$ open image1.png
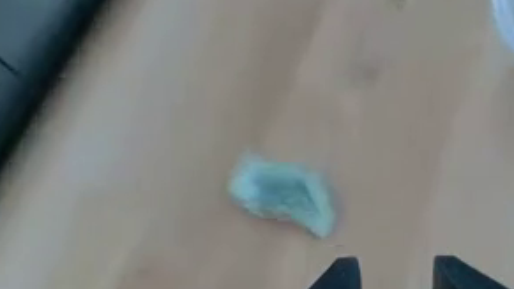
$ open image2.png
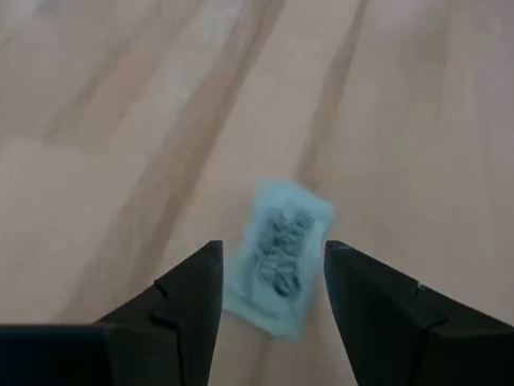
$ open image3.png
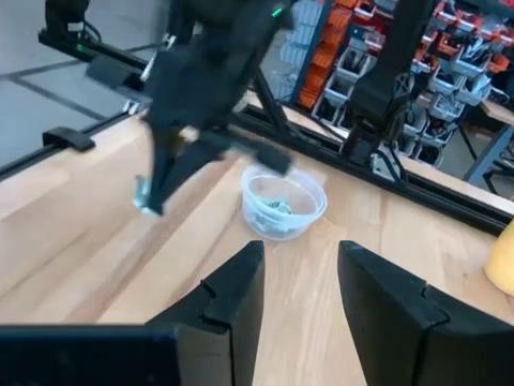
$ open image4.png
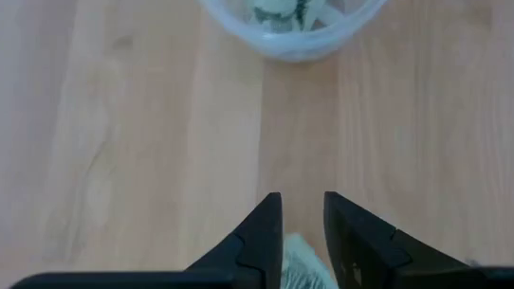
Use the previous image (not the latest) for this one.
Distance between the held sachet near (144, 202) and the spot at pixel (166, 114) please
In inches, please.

3.9

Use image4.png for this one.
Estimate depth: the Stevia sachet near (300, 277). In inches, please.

6.5

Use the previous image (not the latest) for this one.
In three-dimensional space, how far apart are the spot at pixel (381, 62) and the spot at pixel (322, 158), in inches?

6.9

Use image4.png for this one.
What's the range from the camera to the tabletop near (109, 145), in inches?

8.0

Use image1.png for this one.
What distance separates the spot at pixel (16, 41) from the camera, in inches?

83.3

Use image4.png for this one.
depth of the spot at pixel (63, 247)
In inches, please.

7.7

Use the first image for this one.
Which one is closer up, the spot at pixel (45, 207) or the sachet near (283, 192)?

sachet near (283, 192)

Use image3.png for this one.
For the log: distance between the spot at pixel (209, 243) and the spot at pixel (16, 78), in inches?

102.7

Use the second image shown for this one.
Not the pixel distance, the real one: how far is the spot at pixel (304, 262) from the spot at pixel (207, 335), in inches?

2.1

